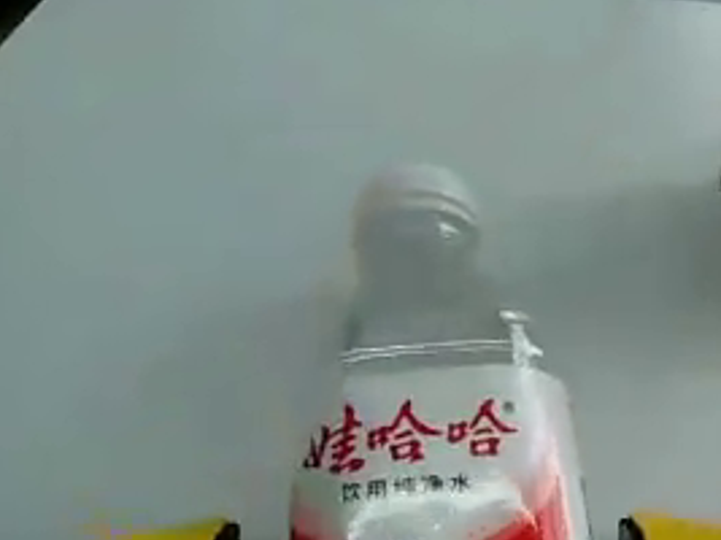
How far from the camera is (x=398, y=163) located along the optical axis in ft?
0.674

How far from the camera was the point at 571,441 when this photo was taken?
8.9 centimetres

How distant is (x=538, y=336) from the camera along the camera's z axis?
0.505ft

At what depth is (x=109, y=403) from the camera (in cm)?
16.0

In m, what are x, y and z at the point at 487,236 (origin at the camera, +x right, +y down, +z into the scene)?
(0.040, -0.011, 0.179)

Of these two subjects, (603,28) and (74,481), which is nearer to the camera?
(74,481)

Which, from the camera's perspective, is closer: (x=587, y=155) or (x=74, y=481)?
(x=74, y=481)

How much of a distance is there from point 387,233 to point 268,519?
77 mm

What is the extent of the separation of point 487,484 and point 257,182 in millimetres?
158

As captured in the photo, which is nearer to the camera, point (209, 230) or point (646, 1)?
point (209, 230)

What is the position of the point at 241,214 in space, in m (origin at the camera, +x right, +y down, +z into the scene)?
(-0.043, -0.020, 0.201)

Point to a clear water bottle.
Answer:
[441, 498]

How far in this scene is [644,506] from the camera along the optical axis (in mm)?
120

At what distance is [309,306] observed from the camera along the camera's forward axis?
17.2 cm

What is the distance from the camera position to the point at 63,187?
9.07 inches

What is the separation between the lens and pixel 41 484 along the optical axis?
14.6cm

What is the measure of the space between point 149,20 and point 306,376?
0.282 metres

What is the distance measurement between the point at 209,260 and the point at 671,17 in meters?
0.269
